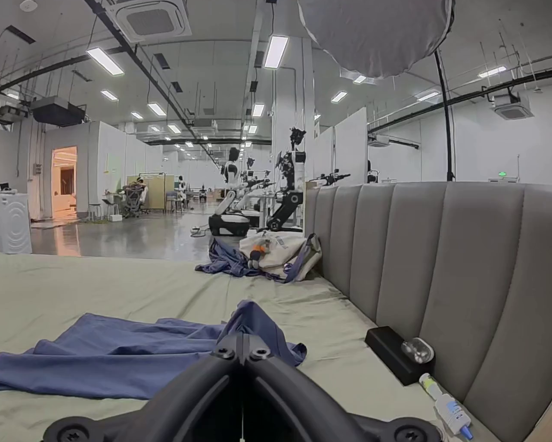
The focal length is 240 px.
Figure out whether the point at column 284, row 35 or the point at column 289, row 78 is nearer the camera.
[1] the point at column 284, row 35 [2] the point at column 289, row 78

1

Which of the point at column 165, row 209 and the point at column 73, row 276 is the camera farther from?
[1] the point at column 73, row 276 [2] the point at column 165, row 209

2

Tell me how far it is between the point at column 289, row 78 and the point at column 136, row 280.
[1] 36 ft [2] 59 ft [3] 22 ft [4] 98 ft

3

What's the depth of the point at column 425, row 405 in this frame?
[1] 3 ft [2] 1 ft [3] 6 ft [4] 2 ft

2

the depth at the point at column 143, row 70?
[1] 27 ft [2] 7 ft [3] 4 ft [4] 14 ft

4

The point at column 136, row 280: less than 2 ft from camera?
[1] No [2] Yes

1

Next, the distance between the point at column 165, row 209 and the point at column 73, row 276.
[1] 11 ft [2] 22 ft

2

